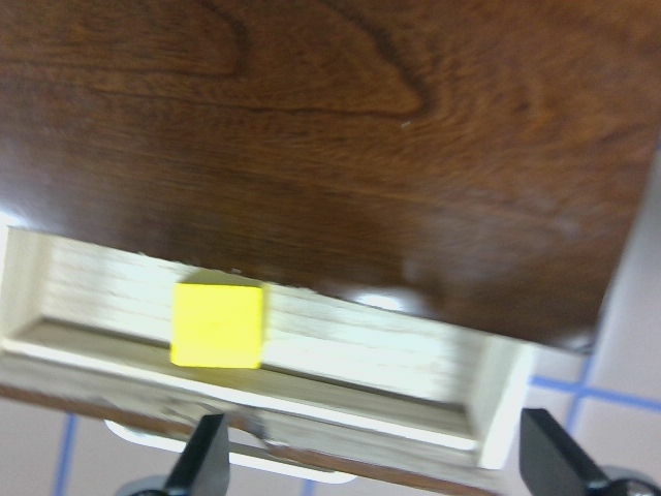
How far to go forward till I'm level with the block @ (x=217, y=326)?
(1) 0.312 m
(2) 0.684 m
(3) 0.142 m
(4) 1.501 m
(3)

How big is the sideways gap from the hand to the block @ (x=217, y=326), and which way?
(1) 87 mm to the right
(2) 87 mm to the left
(2)

